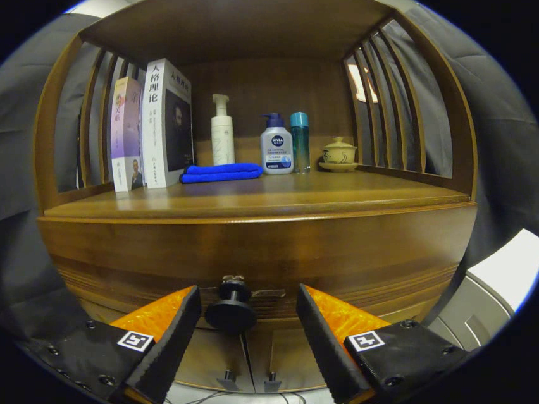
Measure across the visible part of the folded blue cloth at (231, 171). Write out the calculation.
Real size ≈ 13.2 cm
Edge pixels: (182, 175), (262, 169)
Size in the image = √((262 − 182)² + (175 − 169)²) = 80 px
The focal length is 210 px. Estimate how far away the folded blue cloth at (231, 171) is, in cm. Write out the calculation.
Depth = focal length × real size / size in the image = 210 × 13.2 / 80 = 34.6 cm
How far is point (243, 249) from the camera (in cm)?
15.0
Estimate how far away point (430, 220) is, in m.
0.135
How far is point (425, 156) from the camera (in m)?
0.217
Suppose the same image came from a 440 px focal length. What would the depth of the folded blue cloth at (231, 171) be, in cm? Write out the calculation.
Depth = focal length × real size / size in the image = 440 × 13.2 / 80 = 72.6 cm
